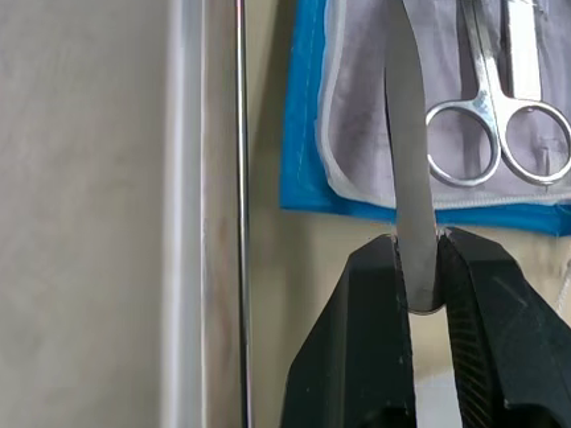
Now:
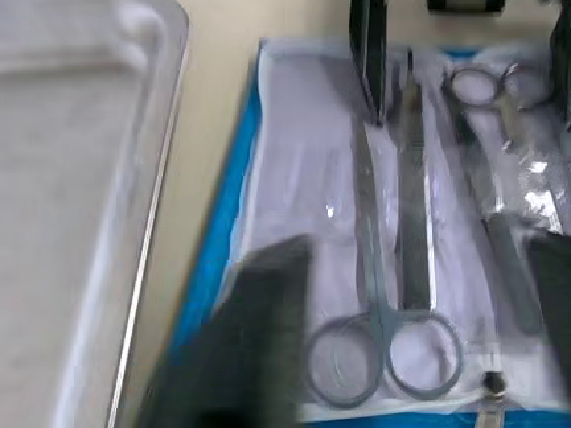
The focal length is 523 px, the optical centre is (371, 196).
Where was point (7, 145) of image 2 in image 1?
out of view
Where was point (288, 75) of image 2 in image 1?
out of view
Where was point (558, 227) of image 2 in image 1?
out of view
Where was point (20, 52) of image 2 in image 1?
out of view
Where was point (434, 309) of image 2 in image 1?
[542, 100]
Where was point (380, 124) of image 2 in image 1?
out of view
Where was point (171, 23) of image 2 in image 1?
out of view
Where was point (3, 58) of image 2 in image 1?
out of view
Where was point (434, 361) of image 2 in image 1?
[538, 156]
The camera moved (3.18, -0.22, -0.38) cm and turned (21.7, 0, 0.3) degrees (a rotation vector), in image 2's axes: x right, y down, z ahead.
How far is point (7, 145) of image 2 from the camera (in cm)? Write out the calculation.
Same point in image 1: out of view, so can't triangulate
Estimated depth ≈ 22.6 cm
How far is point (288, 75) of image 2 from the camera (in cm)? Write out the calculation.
Same point in image 1: out of view, so can't triangulate
Estimated depth ≈ 23.2 cm
